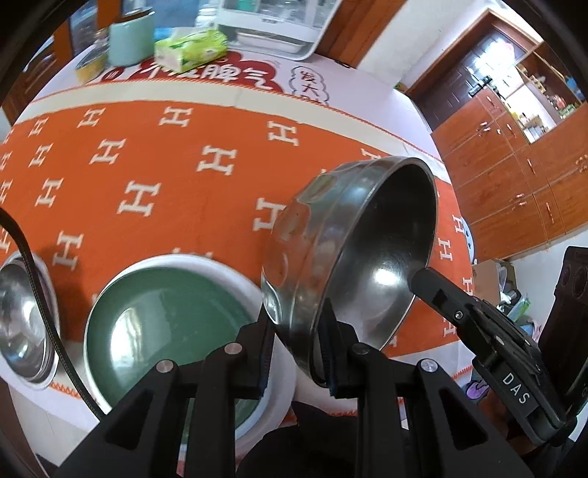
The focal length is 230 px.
Let me know whether the spot at pixel [240, 95] is farther from the camera than 80 cm. Answer: no
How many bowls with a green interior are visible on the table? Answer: There is one bowl with a green interior.
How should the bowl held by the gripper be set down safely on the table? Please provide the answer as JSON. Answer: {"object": "bowl held by the gripper", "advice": ["Keep a steady grip on the rim", "Turn the bowl upright over a clear area of the table", "Lower it gently until its base rests on the surface", "Release it only once it is stable"]}
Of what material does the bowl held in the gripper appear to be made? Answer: Metal
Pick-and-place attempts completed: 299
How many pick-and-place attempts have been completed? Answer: A total of 299 pick-and-place attempts have been completed.
